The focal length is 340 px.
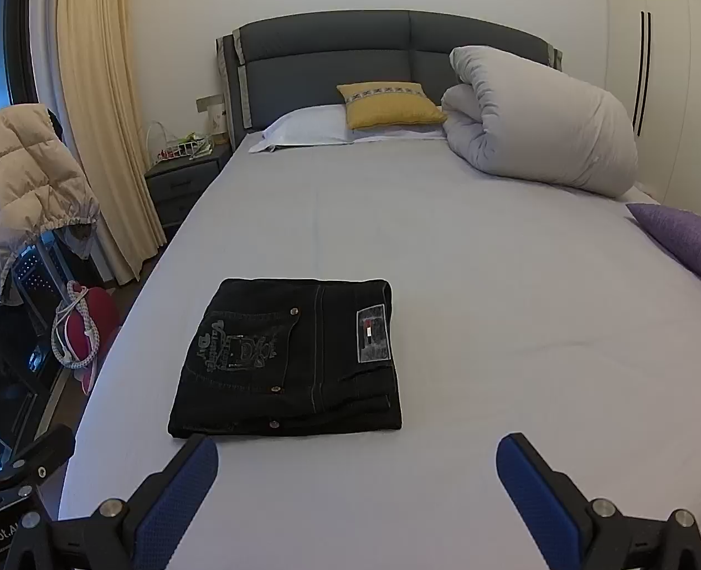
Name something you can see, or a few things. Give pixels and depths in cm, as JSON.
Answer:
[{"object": "pillows", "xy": [311, 124], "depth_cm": 134.4}]

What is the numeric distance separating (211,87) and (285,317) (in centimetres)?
184.5

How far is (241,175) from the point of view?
1.045m

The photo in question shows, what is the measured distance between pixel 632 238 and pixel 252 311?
917mm

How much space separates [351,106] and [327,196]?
762 millimetres

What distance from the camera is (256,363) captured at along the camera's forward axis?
0.327m

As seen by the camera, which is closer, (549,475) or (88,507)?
(549,475)

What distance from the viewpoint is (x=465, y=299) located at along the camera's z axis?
476mm

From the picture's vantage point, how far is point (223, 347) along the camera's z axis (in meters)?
0.343

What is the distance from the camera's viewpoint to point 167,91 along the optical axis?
5.063 ft

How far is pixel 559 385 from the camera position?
0.341 metres

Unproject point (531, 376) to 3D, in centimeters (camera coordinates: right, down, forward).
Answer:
(21.9, 10.4, 35.7)

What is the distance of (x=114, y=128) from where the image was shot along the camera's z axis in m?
1.224

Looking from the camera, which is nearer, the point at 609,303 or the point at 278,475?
the point at 278,475

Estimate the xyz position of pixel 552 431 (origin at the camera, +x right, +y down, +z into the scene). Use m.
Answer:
(0.219, 0.150, 0.293)

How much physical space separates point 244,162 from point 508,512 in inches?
50.14

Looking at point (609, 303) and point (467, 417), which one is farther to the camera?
point (609, 303)

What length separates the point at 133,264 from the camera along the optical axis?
1492 mm
